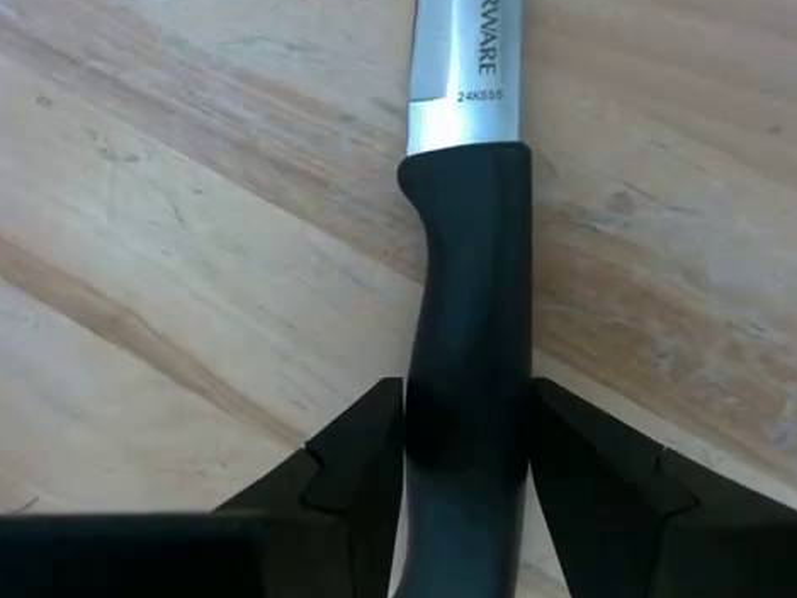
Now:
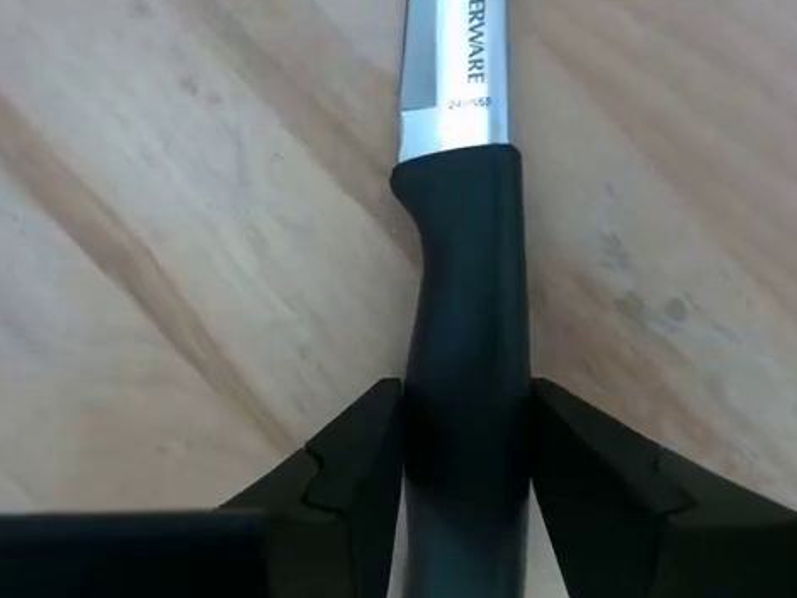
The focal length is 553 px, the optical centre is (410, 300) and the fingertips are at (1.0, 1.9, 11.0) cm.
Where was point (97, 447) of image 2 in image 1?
[154, 485]
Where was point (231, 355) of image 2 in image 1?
[234, 382]
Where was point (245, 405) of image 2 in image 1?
[260, 421]
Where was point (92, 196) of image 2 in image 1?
[69, 276]
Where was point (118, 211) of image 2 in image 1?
[94, 285]
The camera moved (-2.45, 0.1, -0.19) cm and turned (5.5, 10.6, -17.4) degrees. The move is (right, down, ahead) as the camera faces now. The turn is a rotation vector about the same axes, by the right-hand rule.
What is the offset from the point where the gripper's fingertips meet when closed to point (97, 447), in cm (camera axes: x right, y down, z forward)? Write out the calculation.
Same point in image 1: (154, 485)
Lens distortion: small
Corrected for the turn = (154, 485) rotated by (-5.5, -10.6, 17.4) degrees = (-56, 456)
Shift in x = -56 - 97 = -153 px
Pixels from centre = -56 - 410 = -466 px
Depth = (focal length * move right - pixels from centre * move ahead) / shift = (553 * (-2.45) - (-466) * (-0.19)) / (-153) = (-1354.85 - 88.54) / (-153) = -1443.39 / (-153) = 9.4 cm
Right of the camera = (x - centre x) * depth / focal length = (97 - 410) * 9.4 / 553 = -5.3 cm
Down from the camera = (y - centre y) * depth / focal length = (447 - 300) * 9.4 / 553 = 2.5 cm
From the fingertips = (right, down, depth) - fingertips = (-5.3, 2.5, 9.4) - (1.0, 1.9, 11.0) = (-6.3, 0.6, -1.6) cm
Would the fingertips close on that exact spot? no
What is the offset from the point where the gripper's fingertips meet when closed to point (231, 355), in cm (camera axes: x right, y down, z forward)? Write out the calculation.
Same point in image 1: (234, 382)
Lens distortion: small
Corrected for the turn = (234, 382) rotated by (-5.5, -10.6, 17.4) degrees = (83, 367)
Shift in x = 83 - 231 = -148 px
Pixels from centre = 83 - 410 = -327 px
Depth = (focal length * move right - pixels from centre * move ahead) / shift = (553 * (-2.45) - (-327) * (-0.19)) / (-148) = (-1354.85 - 62.13) / (-148) = -1416.98 / (-148) = 9.6 cm
Right of the camera = (x - centre x) * depth / focal length = (231 - 410) * 9.6 / 553 = -3.1 cm
Down from the camera = (y - centre y) * depth / focal length = (355 - 300) * 9.6 / 553 = 1.0 cm
From the fingertips = (right, down, depth) - fingertips = (-3.1, 1.0, 9.6) - (1.0, 1.9, 11.0) = (-4.1, -0.9, -1.4) cm
Would the fingertips close on that exact spot? maybe
